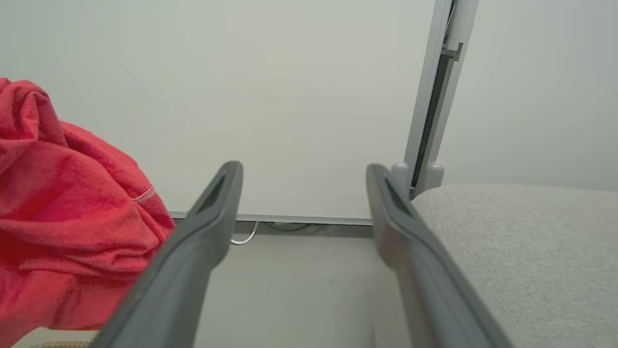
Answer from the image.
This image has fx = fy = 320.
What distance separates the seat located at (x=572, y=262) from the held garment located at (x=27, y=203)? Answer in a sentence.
A string stretched from the seat located at (x=572, y=262) to the held garment located at (x=27, y=203) would measure 43.1 centimetres.
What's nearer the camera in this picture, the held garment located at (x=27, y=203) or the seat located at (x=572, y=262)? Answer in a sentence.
In this photo, of the held garment located at (x=27, y=203) and the seat located at (x=572, y=262), the one closer to the camera is the held garment.
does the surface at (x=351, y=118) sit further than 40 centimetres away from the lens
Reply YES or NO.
YES
